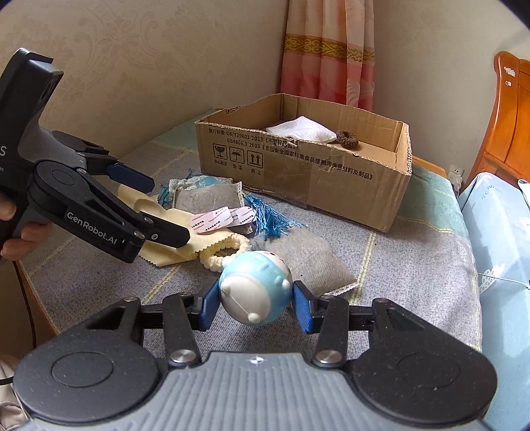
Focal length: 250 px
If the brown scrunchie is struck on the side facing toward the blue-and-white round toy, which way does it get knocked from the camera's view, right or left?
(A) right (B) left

(A) right

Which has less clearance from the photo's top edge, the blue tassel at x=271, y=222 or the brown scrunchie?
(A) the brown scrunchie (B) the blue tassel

(A) the brown scrunchie

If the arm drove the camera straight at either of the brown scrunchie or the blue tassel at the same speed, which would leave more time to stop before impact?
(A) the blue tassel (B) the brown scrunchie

(B) the brown scrunchie

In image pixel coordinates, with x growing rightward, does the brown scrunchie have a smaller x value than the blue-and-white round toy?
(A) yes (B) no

(B) no

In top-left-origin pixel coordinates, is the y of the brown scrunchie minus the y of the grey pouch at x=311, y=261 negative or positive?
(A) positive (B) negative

(B) negative

